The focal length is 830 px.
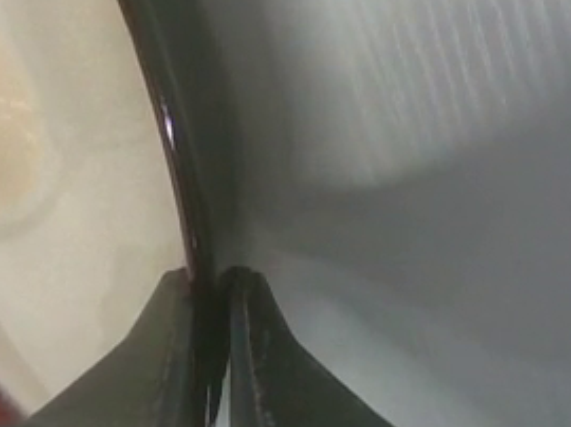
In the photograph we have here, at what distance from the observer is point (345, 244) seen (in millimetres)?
142

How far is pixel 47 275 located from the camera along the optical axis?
19.9 cm

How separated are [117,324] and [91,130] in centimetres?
4.5

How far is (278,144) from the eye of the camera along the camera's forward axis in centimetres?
14.4

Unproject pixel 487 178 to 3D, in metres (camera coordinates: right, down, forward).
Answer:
(0.028, -0.005, 0.118)

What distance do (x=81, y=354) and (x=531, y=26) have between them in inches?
5.35

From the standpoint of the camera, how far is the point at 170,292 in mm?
129

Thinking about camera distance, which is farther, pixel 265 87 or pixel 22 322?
pixel 22 322

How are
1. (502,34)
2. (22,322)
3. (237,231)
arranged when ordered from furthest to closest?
1. (22,322)
2. (237,231)
3. (502,34)

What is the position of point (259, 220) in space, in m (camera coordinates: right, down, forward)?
(-0.005, 0.001, 0.155)

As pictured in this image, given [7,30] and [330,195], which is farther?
[7,30]

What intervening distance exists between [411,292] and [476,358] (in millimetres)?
14

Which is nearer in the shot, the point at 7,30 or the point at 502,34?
the point at 502,34

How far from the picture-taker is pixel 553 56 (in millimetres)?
106

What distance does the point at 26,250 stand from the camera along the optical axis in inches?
8.04

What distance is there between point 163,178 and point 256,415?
0.074m

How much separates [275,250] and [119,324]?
0.152 feet

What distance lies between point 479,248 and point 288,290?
0.145ft

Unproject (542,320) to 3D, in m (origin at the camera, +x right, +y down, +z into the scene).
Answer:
(0.036, 0.015, 0.120)

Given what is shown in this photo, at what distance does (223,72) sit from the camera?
14.7cm

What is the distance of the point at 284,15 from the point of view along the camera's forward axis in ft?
0.436

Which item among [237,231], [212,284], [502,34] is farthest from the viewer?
[237,231]

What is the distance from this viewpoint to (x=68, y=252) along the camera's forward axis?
0.616 feet
